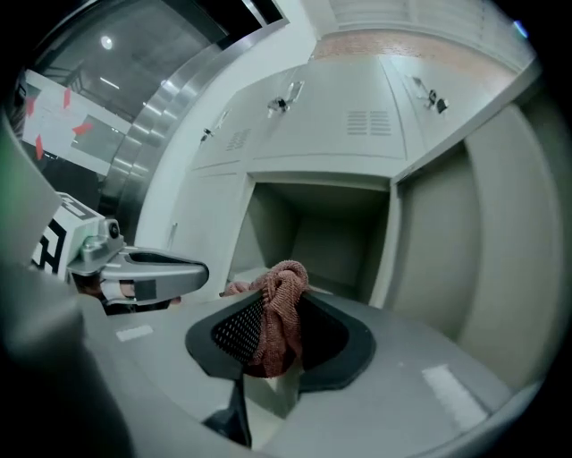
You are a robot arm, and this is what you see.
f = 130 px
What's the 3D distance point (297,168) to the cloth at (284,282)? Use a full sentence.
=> The real-world distance between point (297,168) and the cloth at (284,282) is approximately 17.1 cm.
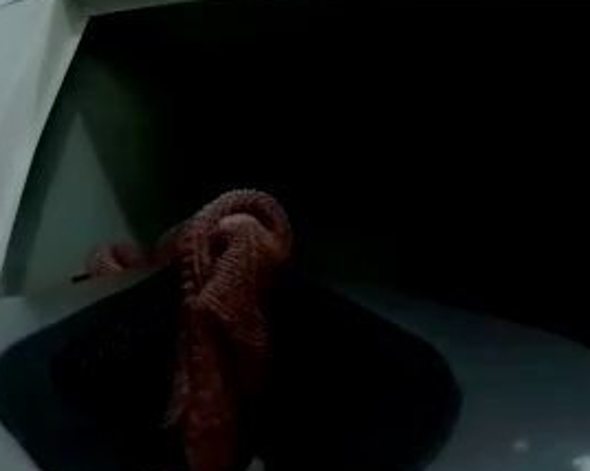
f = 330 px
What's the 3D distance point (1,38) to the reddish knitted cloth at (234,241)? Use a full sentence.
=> The real-world distance between point (1,38) and the reddish knitted cloth at (234,241) is approximately 22.2 cm.
